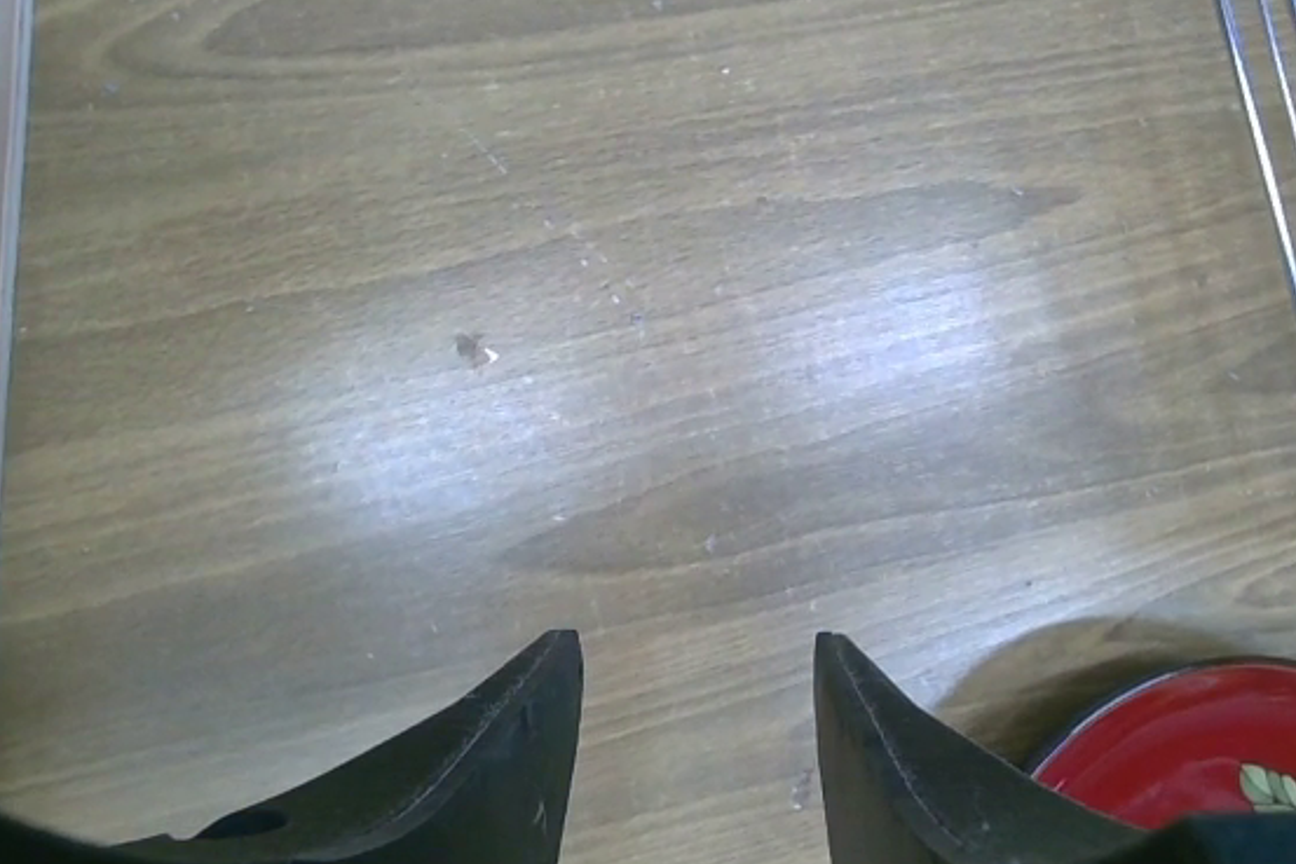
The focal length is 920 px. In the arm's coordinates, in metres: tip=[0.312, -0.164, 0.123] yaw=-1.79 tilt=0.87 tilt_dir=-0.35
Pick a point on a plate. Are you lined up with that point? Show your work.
Plate: pixel (1247, 734)
Where the gripper would land if it went straight down: (654, 600)
Error right in the image ≈ 0.165 m
Error up in the image ≈ -0.038 m
Image right, in the arm's axes = (cos(yaw), sin(yaw)) = (cos(-1.79), sin(-1.79)) = (-0.217, -0.976)
Image up, in the arm's axes = (-sin(yaw), cos(yaw)) = (0.976, -0.217)
Move = error right × image right + error up × image up = 0.165 × (-0.217, -0.976) + (-0.038) × (0.976, -0.217) = (-0.073, -0.153) m
New position = tip + move = (0.312, -0.164) + (-0.073, -0.153) = (0.239, -0.317) m
Distance to move = √((-0.073)² + (-0.153)²) = 0.170 m
Lined up (within 0.02 m)? 0.170 ≥ 0.02, so no
